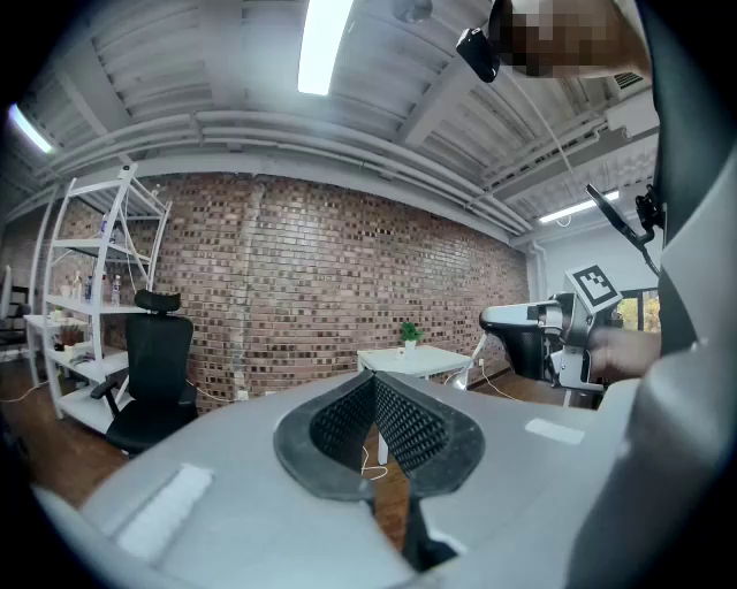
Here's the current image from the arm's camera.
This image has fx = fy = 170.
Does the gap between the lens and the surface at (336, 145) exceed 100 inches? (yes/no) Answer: No.
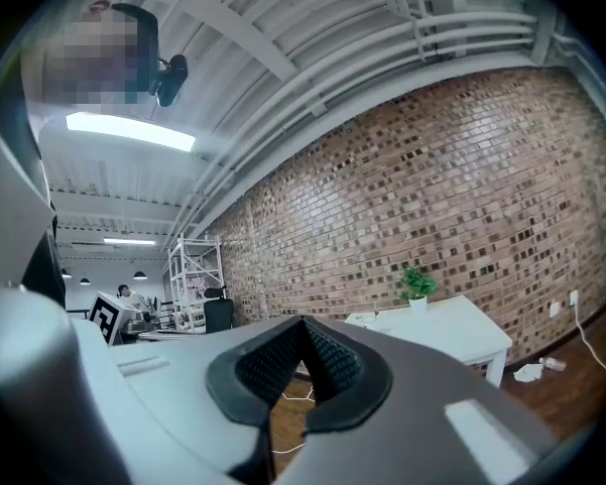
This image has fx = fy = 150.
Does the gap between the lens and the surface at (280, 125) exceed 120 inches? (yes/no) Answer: No.
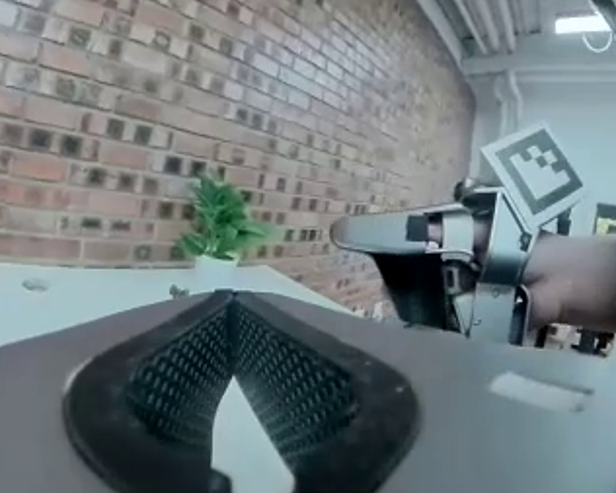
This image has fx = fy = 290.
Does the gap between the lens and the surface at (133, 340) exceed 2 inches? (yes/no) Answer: Yes.
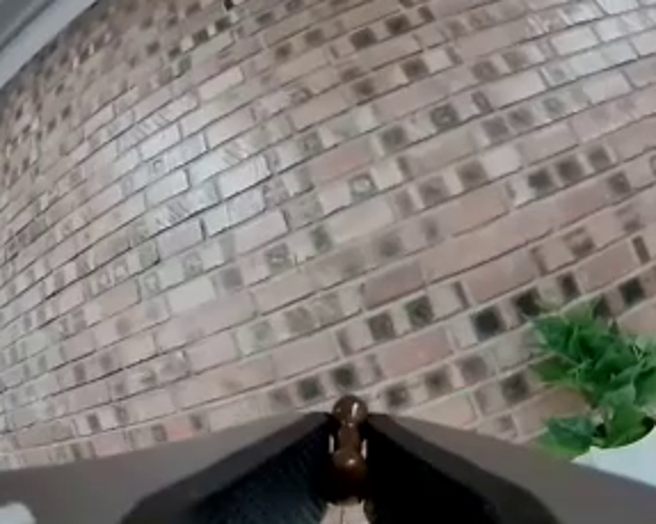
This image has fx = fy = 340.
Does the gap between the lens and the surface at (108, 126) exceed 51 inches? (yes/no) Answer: No.
